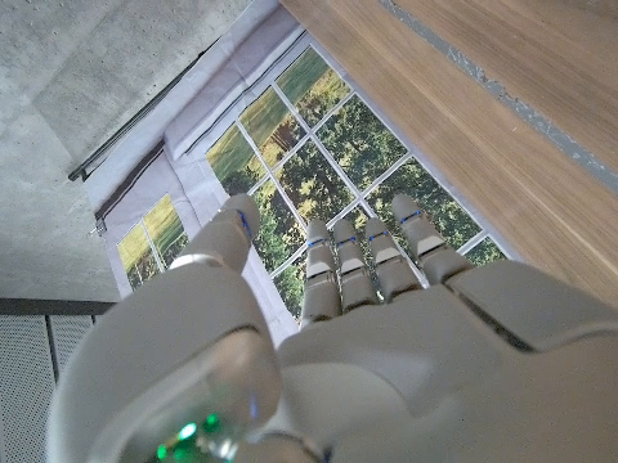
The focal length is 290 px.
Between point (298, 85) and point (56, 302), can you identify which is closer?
point (298, 85)

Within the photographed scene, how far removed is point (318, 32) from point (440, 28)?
45.6 centimetres

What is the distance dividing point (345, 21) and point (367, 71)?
0.086m

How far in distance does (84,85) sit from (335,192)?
2.583ft

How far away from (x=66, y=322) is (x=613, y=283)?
5.878 ft

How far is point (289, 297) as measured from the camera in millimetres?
606

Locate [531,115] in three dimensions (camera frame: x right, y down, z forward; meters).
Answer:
(0.196, -0.094, 0.245)

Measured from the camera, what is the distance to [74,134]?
0.924 m

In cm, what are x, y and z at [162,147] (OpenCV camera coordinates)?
(-42.4, -22.5, 86.7)

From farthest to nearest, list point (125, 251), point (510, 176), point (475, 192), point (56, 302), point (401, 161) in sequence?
point (56, 302), point (125, 251), point (401, 161), point (475, 192), point (510, 176)

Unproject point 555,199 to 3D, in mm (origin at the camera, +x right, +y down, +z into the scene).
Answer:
(255, -30, 284)

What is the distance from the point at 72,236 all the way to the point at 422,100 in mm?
1338

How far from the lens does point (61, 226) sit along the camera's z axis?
44.15 inches

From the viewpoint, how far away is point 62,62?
796mm

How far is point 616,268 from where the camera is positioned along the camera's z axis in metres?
0.263

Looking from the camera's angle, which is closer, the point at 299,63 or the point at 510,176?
the point at 510,176

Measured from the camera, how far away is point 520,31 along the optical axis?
0.207 meters

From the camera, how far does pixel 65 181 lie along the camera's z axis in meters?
1.012

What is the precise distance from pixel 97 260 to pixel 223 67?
993mm

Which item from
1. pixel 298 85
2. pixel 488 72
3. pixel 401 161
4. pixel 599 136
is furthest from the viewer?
pixel 298 85

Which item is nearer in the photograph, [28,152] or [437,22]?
[437,22]

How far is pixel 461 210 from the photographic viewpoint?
1.619 feet

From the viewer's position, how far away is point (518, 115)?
0.260 metres
